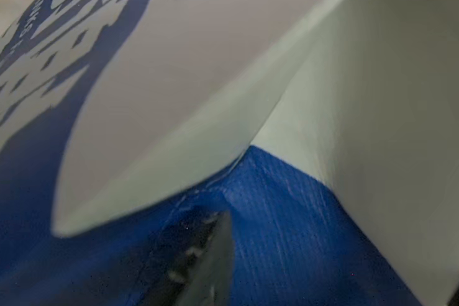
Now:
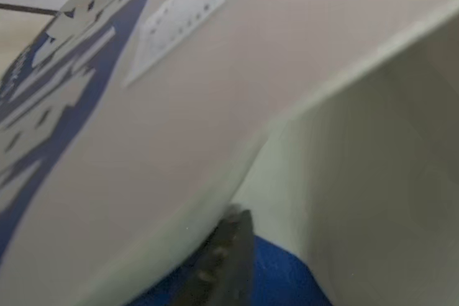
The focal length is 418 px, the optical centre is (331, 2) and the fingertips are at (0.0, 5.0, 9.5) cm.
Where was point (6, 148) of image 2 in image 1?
[41, 67]
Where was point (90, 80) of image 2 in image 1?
[127, 3]
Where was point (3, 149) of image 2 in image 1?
[38, 69]
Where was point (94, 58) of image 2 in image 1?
out of view
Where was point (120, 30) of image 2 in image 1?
out of view
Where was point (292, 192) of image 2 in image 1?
[317, 117]
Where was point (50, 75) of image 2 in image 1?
[76, 9]
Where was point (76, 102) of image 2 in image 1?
[114, 21]
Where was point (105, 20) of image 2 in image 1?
out of view
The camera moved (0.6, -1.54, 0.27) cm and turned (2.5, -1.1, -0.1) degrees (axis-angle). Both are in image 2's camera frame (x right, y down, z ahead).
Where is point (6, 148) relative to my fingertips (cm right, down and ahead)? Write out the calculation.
In image 1: (41, 67)
Lens distortion: small, but non-square pixels can throw off triangulation
Depth ~ 11.3 cm
Right of the camera ~ -8.8 cm
Down from the camera ~ 3.7 cm
Offset = (right, down, depth) - fingertips = (-8.8, 3.7, 11.3) - (0.0, 5.0, 9.5) = (-8.8, -1.3, 1.8) cm
Is that point where the fingertips would close? no
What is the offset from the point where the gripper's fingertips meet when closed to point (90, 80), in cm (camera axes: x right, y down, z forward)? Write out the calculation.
In image 1: (127, 3)
Lens distortion: small
Without the rotation = (127, 3) rotated by (-2.5, 1.1, 0.1) degrees = (137, 21)
Shift in y = 21 - 80 = -59 px
Pixels from centre = 21 - 2 = 19 px
Depth = (focal length * move down - pixels from centre * move ahead) / shift = (418 * (-1.54) - 19 * 0.27) / (-59) = (-643.72 - 5.13) / (-59) = -648.85 / (-59) = 11.0 cm
Right of the camera ~ -6.4 cm
Down from the camera ~ 1.9 cm
Offset = (right, down, depth) - fingertips = (-6.4, 1.9, 11.0) - (0.0, 5.0, 9.5) = (-6.4, -3.1, 1.5) cm
Is that point where the fingertips would close? no
